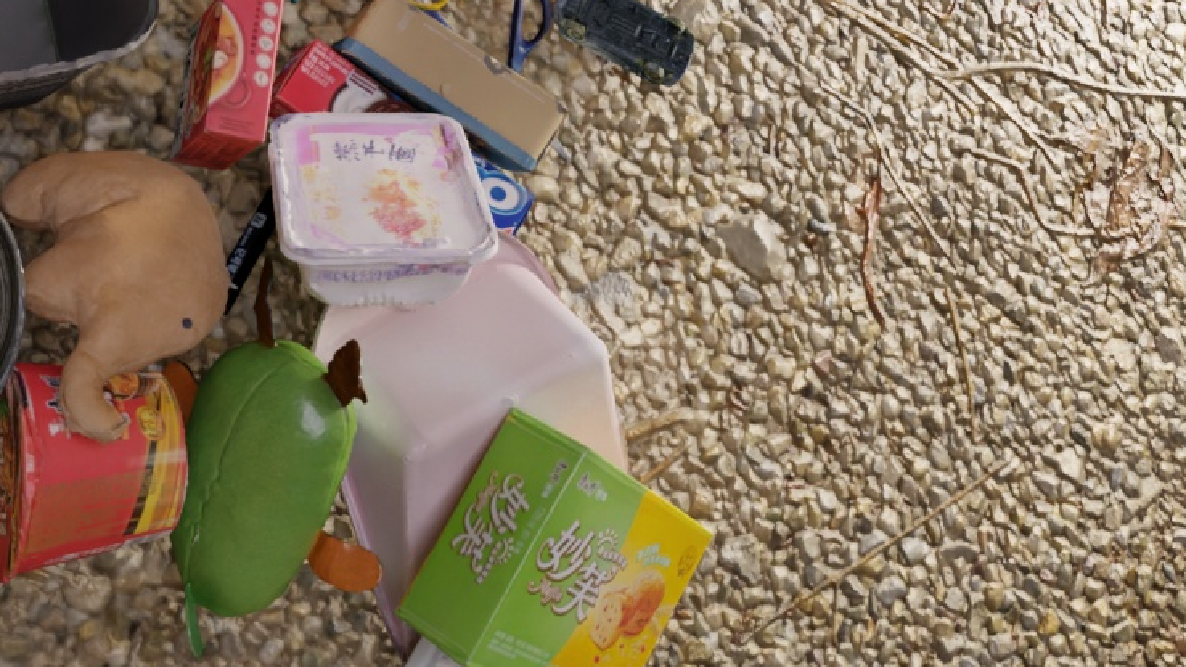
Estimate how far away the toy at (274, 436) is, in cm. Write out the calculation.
Edge pixels: (269, 264), (194, 653)
Actual span ≈ 25.5 cm
Apparent span = √((269 − 194)² + (653 − 264)²) = 396 px
Focal length ≈ 1470 px
Depth = focal length × actual span ÷ apparent span = 1470 × 25.5 ÷ 396 = 94.7 cm
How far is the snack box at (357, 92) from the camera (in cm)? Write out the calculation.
Edge pixels: (264, 194), (533, 199)
Actual span ≈ 19.7 cm
Apparent span = √((533 − 264)² + (199 − 194)²) = 269 px
Depth = focal length × actual span ÷ apparent span = 1470 × 19.7 ÷ 269 = 107.7 cm
